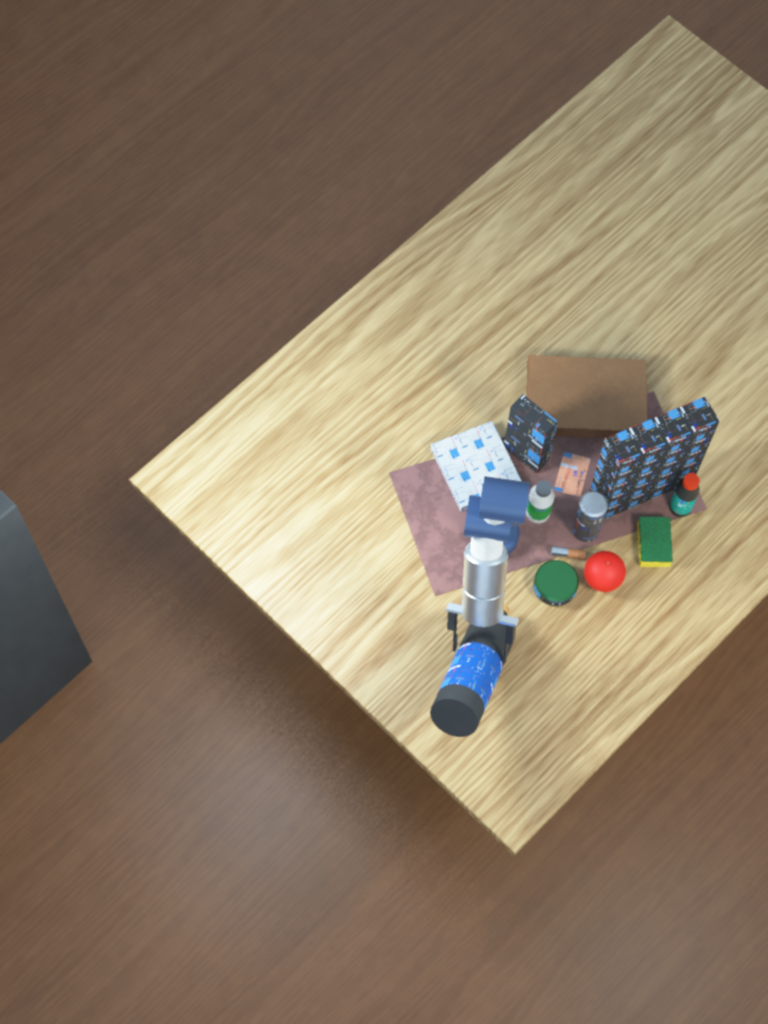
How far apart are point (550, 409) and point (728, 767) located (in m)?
1.005

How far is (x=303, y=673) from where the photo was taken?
3.889 m

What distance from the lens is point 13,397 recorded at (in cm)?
415.9

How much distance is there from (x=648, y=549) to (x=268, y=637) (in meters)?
1.051

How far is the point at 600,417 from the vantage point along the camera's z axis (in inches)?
131.85

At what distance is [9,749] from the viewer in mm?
3814

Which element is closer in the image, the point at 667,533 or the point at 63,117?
the point at 667,533

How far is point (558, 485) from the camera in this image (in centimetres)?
333.2

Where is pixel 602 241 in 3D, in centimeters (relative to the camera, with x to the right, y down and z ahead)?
(45.9, -56.8, 355.5)

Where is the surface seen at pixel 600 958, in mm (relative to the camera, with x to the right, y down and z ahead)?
(466, 961, 3644)

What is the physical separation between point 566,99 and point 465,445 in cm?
156.1

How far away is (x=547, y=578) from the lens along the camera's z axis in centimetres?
322.1

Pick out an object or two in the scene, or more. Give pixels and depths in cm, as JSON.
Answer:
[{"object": "card", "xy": [572, 474], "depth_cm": 334.1}, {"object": "battery", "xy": [568, 553], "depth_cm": 325.8}]

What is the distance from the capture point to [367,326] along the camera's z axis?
347.1 centimetres

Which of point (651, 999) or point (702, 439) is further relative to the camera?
point (651, 999)

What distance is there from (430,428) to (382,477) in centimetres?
14.4

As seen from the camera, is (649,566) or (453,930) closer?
(649,566)

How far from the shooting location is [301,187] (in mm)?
4404
